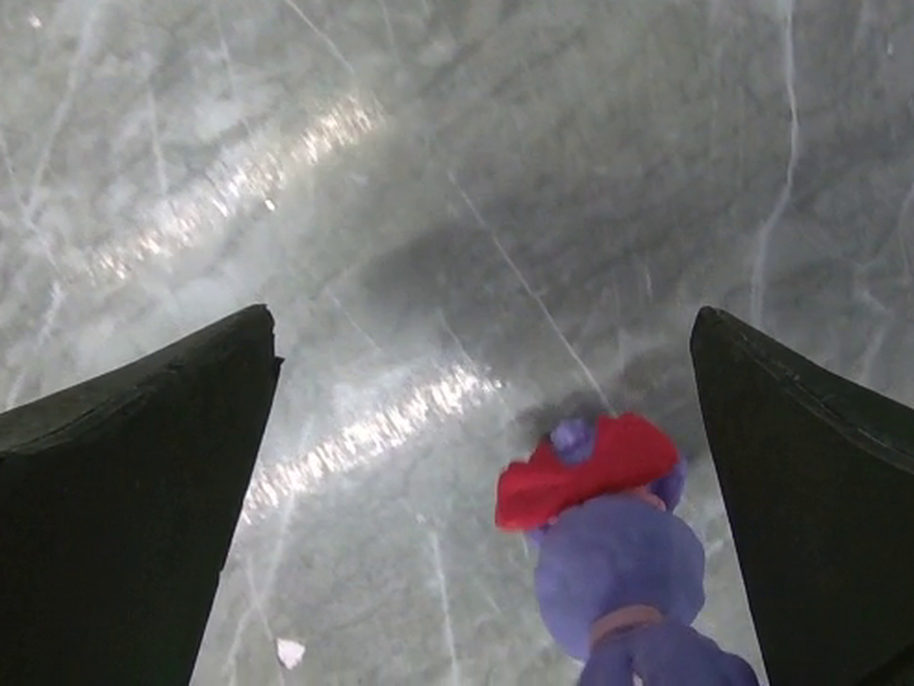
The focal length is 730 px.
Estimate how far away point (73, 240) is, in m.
0.19
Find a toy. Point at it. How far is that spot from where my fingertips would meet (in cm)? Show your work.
Where the fingertips would meet: at (483, 328), depth: about 14.9 cm
Toy: at (592, 499), depth: about 16.1 cm
Forward = object depth - fingertip depth = 16.1 - 14.9 = 1.2 cm
Right of the fingertips: about 2.4 cm
Down from the fingertips: about 4.0 cm
Distance = sqrt(forward^2 + right^2 + down^2) = sqrt(1.2^2 + 2.4^2 + 4.0^2) = 4.8 cm
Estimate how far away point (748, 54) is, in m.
0.17
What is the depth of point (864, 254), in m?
0.17
